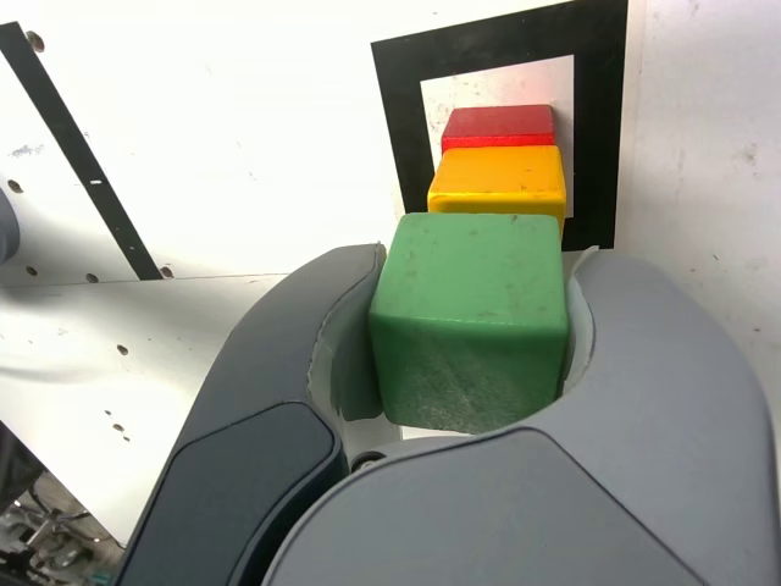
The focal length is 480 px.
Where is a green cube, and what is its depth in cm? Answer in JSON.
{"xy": [470, 324], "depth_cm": 9.1}
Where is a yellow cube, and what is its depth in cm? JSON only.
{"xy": [489, 180], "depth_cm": 15.0}
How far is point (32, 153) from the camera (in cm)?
27.3
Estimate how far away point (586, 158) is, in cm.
20.5
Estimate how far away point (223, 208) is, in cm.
26.4
